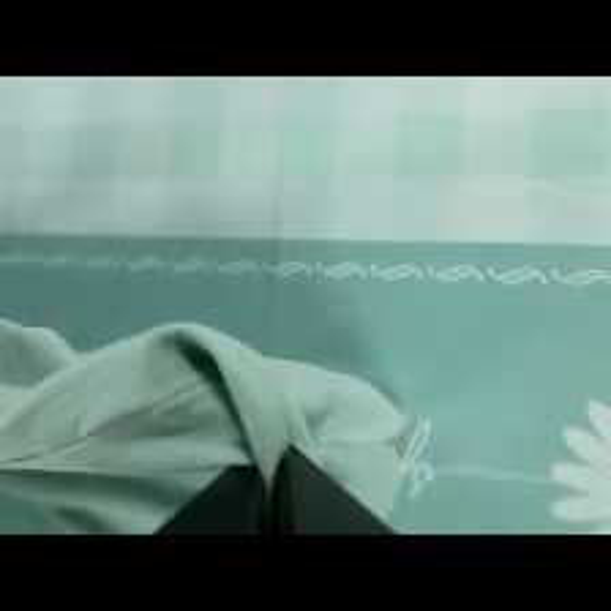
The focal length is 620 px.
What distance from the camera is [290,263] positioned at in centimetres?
42.3

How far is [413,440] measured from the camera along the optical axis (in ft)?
1.28

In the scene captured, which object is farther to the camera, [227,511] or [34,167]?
[34,167]

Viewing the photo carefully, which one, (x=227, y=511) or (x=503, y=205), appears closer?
(x=227, y=511)

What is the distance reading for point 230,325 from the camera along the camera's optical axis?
1.411 ft

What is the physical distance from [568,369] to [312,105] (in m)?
0.24

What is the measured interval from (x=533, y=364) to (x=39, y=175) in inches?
14.81

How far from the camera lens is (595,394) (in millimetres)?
363

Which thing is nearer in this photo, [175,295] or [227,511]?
[227,511]

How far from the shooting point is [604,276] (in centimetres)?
36.5

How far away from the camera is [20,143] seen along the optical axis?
1.593ft

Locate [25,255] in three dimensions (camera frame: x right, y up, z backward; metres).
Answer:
(-0.183, 0.065, -0.478)

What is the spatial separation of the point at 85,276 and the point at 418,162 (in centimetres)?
24.9

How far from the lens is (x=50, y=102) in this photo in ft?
1.58

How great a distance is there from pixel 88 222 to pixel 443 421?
0.29 meters

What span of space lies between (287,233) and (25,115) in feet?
0.76

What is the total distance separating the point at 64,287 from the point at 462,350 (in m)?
0.29

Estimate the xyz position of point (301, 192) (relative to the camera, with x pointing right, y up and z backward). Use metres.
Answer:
(0.025, 0.100, -0.426)

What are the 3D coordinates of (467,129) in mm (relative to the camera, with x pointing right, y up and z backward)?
(128, 133, -397)

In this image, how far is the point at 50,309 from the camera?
470mm

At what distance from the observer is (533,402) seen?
0.37 metres
